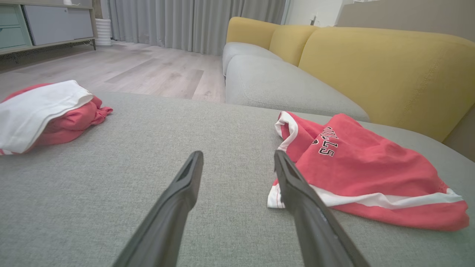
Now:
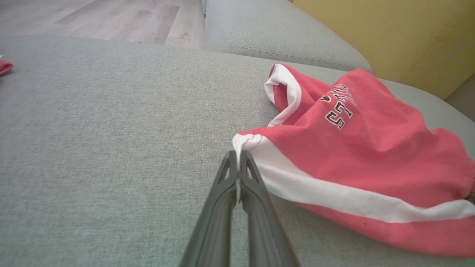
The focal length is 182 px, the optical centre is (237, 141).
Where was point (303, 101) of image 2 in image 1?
[300, 132]
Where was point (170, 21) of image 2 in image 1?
[196, 81]
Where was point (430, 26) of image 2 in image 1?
[412, 81]
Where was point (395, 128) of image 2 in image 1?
[365, 150]
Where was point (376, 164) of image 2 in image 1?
[352, 172]
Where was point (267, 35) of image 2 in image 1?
[276, 92]
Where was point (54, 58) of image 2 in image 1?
[136, 107]
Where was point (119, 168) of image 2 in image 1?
hidden
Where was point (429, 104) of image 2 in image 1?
[415, 142]
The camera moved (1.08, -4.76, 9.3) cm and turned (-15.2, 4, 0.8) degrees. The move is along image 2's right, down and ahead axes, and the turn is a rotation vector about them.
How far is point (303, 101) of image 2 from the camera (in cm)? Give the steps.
Same point in image 1: (300, 132)
Lens distortion: small
Corrected for the turn = (300, 132) rotated by (15.2, -4, -0.8) degrees = (288, 82)
Shift in y = 82 - 101 = -19 px
Pixels from centre = 82 - 141 = -59 px
Depth = (focal length · move down - pixels from centre · move ahead) / shift = (182 · (-4.76) - (-59) · 9.3) / (-19) = (-866.32 - (-548.7)) / (-19) = -317.62 / (-19) = 16.7 cm
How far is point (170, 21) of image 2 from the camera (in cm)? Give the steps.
Same point in image 1: (196, 81)
Lens distortion: small
Corrected for the turn = (196, 81) rotated by (15.2, -4, -0.8) degrees = (174, 20)
Shift in x = 174 - 170 = 4 px, too small to triangulate
Depth ≈ 148.3 cm
